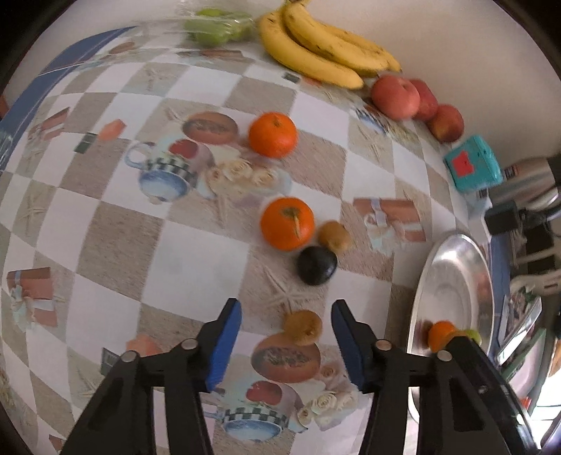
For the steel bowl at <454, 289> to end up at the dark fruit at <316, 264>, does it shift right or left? left
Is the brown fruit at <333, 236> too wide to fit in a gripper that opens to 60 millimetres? no
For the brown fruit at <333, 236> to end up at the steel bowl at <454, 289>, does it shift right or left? right
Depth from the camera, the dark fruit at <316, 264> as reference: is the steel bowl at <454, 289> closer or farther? farther
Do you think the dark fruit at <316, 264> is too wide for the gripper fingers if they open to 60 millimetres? no
